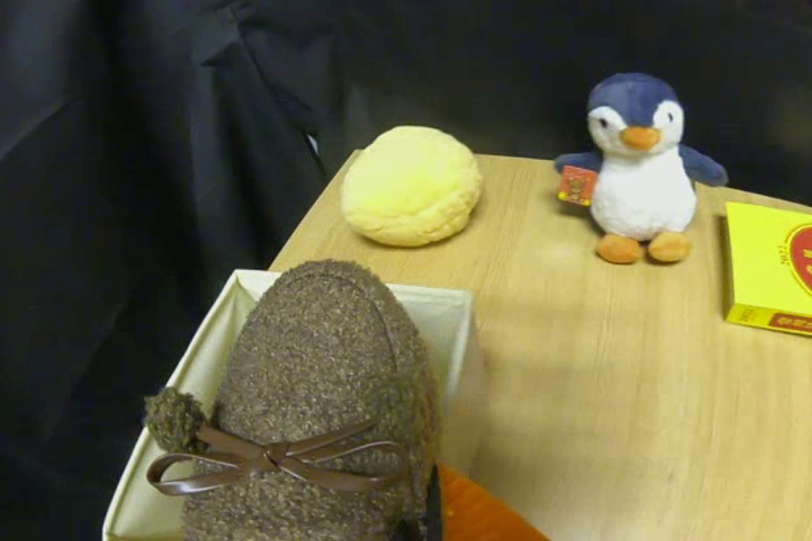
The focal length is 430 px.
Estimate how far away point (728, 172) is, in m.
0.528
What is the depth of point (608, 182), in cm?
41.4
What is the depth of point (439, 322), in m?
0.273
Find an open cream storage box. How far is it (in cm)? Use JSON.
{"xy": [460, 318], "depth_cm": 26.0}
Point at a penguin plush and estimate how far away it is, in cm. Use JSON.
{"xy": [642, 168], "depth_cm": 37.8}
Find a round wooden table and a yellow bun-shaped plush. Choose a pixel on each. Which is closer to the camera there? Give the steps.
Round wooden table: pixel (682, 463), depth ≈ 30.2 cm
Yellow bun-shaped plush: pixel (410, 185), depth ≈ 44.4 cm
Depths: 30.2 < 44.4
Closer: round wooden table
